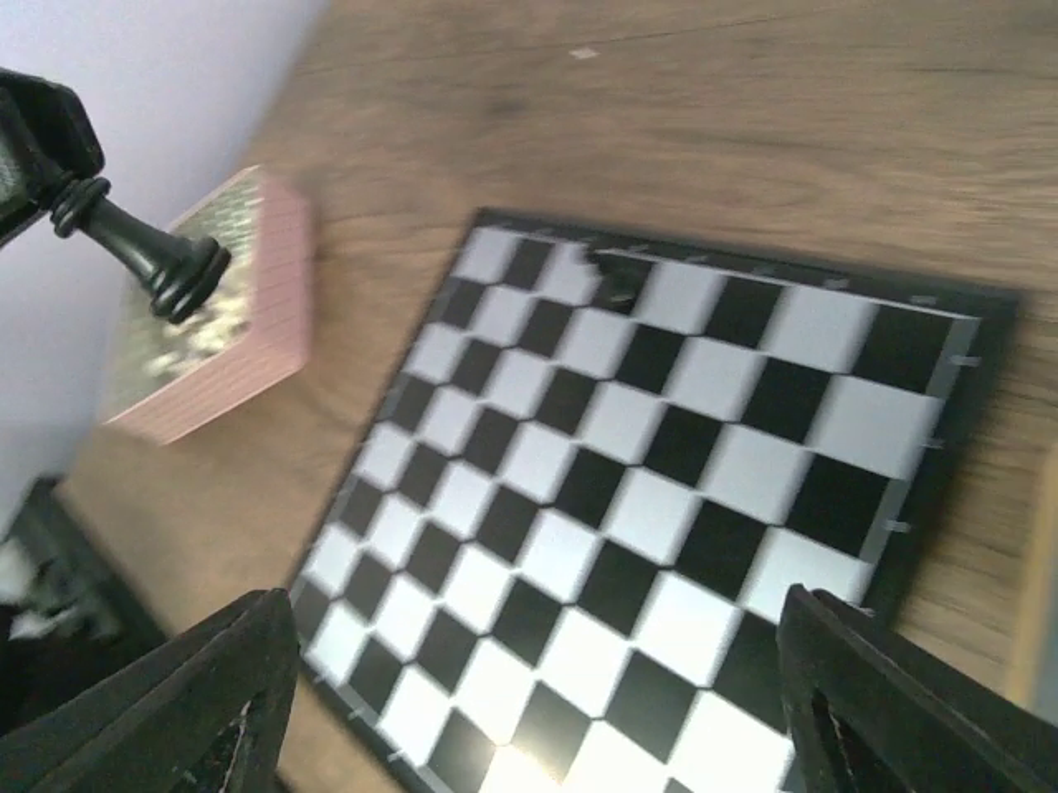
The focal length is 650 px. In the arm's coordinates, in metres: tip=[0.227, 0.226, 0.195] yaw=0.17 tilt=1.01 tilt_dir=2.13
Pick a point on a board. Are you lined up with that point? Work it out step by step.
Board: at (592, 488)
Spot straight below the gripper: (784, 679)
Error right in the image: about -0.069 m
Error up in the image: about 0.079 m
Image right, in the arm's axes = (cos(yaw), sin(yaw)) = (cos(0.17), sin(0.17)) = (0.986, 0.169)
Image up, in the arm's axes = (-sin(yaw), cos(yaw)) = (-0.169, 0.986)
Move = error right * image right + error up * image up = -0.069 * (0.986, 0.169) + 0.079 * (-0.169, 0.986) = (-0.081, 0.066) m
New position = tip + move = (0.227, 0.226) + (-0.081, 0.066) = (0.146, 0.292) m
Distance to move = sqrt((-0.081)^2 + 0.066^2) = 0.104 m
Lined up (within 0.02 m)? 0.104 >= 0.02, so no
